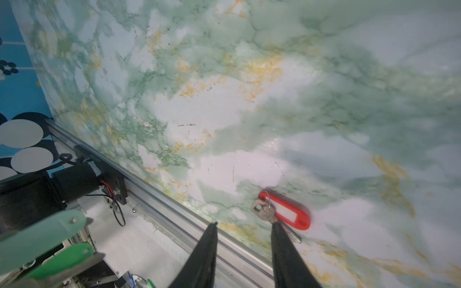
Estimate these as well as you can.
Please report the up or down distance, in the wrist camera image, between the gripper's pointing line and the metal rail near [240, 263].
Options: down by 13.6cm | up by 13.6cm
Answer:
down by 13.6cm
Estimate how far the small silver key near [264, 211] sits to the left or right of the gripper tips.
Options: left by 2.2cm | right by 2.2cm
Answer:
right by 2.2cm
Gripper needs to go left or right to reach the red-tagged key near [288, 213]?
Options: right | left
Answer:
right
